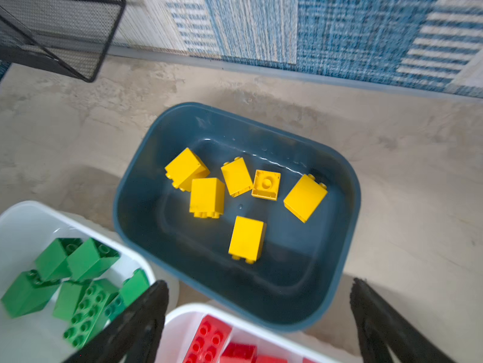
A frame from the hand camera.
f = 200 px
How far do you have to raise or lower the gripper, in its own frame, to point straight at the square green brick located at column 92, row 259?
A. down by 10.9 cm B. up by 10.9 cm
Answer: A
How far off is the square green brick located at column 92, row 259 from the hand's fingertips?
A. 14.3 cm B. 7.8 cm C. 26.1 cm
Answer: C
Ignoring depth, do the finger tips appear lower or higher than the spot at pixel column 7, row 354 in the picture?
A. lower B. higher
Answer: B
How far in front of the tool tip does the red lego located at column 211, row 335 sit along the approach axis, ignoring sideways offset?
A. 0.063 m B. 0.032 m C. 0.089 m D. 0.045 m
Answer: A
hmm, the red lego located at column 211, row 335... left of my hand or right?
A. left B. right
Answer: A
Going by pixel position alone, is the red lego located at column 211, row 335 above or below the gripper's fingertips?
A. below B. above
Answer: A
